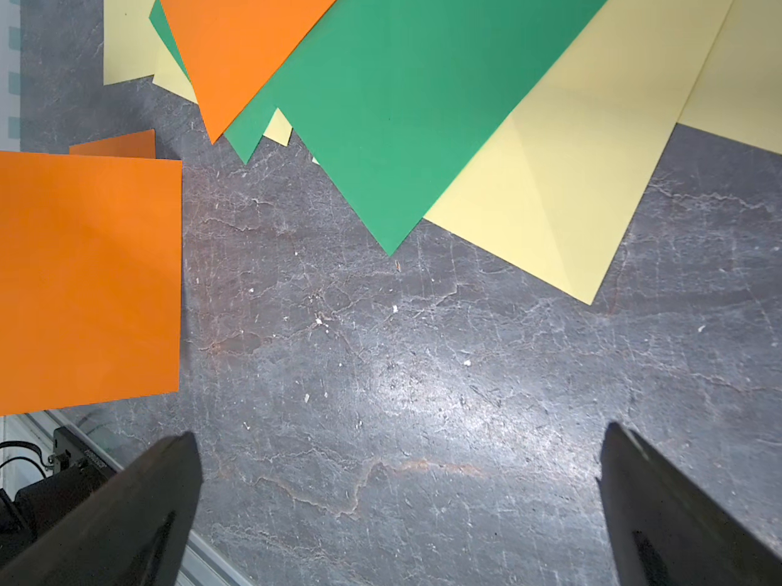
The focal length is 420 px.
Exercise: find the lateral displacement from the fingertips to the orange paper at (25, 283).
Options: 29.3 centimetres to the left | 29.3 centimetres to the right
29.3 centimetres to the left

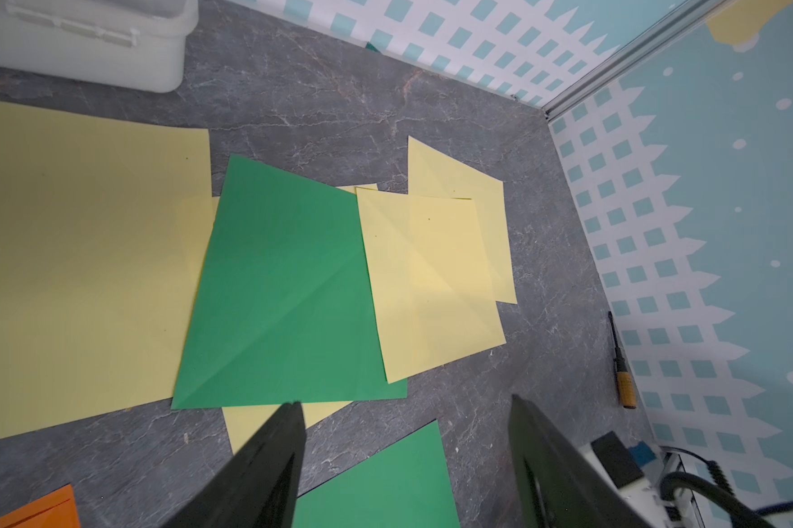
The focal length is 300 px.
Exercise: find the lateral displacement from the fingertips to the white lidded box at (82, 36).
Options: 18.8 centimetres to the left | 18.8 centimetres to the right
18.8 centimetres to the left

